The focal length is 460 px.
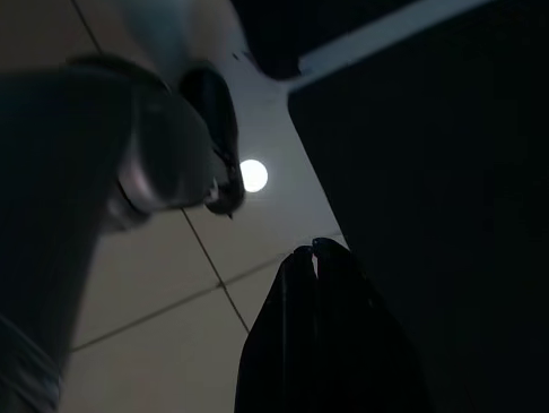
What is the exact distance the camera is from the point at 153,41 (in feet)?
1.88

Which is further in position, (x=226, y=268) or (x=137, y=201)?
(x=226, y=268)

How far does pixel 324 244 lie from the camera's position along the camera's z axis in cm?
10.0

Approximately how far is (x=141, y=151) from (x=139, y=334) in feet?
1.75

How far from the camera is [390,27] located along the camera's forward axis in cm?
55.1

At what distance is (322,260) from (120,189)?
0.579ft

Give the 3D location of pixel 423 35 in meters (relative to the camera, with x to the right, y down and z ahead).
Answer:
(0.184, -0.211, 0.552)

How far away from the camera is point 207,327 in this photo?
693 mm

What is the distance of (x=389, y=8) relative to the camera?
544 mm

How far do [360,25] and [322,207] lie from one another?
0.24 meters

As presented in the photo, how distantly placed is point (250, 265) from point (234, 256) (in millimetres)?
26

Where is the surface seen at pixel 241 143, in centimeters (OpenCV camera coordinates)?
(-4.4, -8.5, 61.0)

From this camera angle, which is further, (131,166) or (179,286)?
(179,286)

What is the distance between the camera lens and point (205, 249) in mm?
653

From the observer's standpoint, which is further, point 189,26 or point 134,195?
point 189,26

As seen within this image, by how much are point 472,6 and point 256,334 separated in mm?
585

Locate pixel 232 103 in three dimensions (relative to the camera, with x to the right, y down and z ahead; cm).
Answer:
(-5.5, -13.4, 59.0)

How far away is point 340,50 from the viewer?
0.56 meters

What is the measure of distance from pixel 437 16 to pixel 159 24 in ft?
1.14

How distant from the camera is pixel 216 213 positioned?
0.63 metres

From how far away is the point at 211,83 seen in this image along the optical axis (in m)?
0.57
